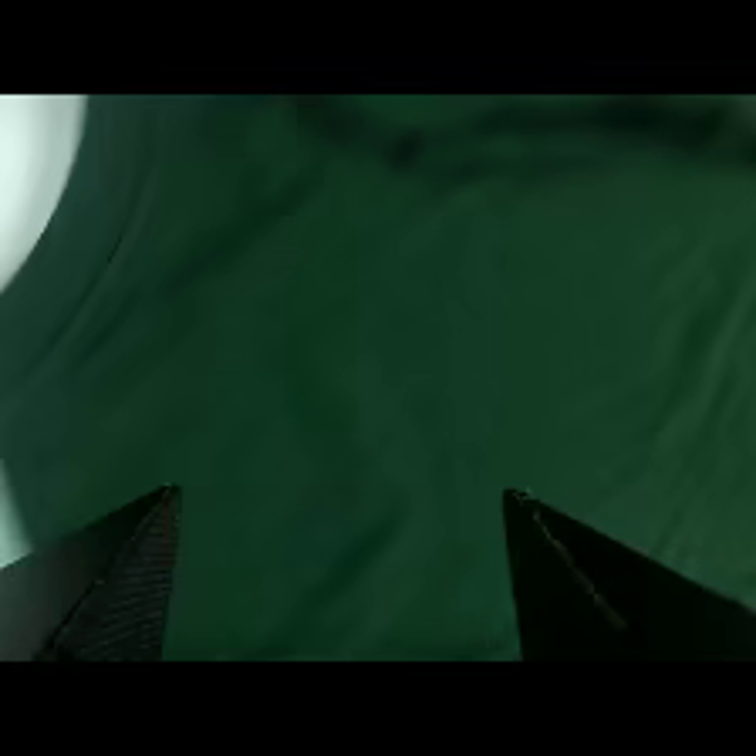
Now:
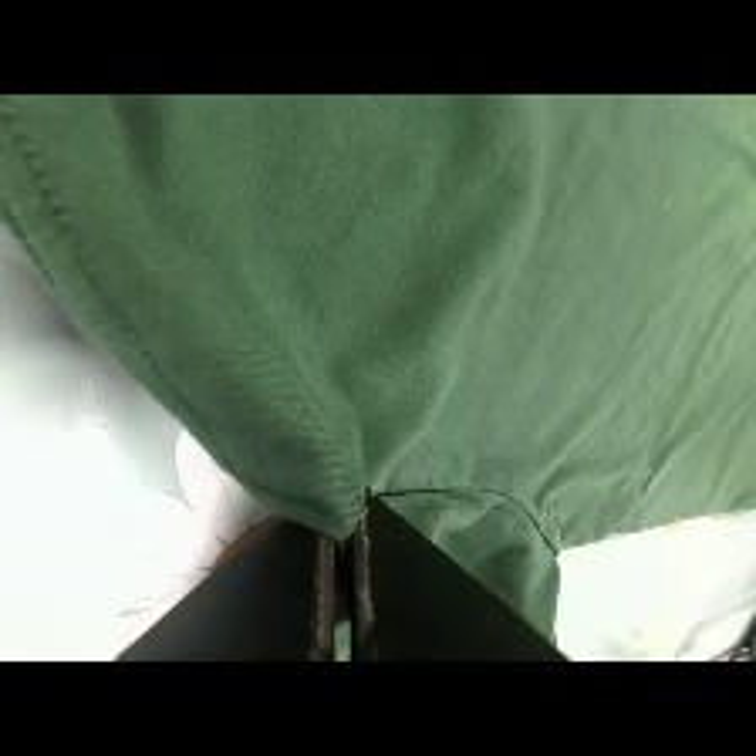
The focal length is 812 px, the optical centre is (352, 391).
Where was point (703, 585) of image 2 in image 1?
out of view
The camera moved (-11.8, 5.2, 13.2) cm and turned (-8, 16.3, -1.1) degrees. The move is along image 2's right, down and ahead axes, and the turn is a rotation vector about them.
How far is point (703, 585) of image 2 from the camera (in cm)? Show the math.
In image 1: out of view, so can't triangulate
Depth by eye: about 55.4 cm
